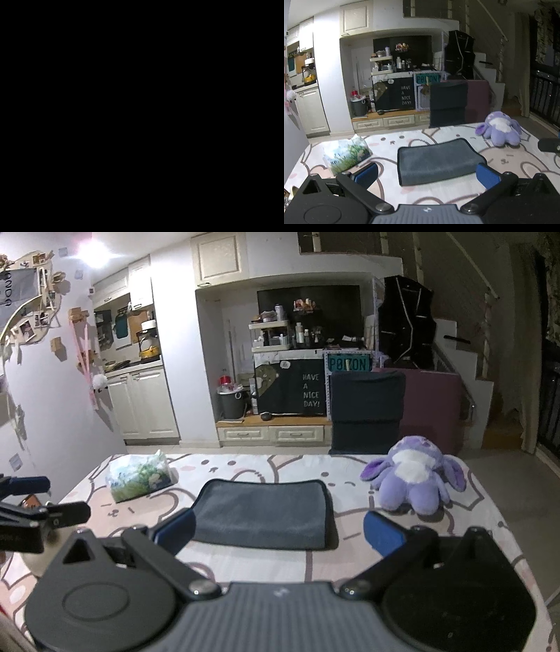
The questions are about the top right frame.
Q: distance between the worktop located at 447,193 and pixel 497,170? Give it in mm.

209 mm

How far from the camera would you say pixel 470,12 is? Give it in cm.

183.8 cm

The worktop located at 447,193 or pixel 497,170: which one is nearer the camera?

The worktop located at 447,193

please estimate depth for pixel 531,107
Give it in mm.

2587 mm

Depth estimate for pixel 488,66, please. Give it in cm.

221.6 cm

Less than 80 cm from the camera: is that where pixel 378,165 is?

Yes

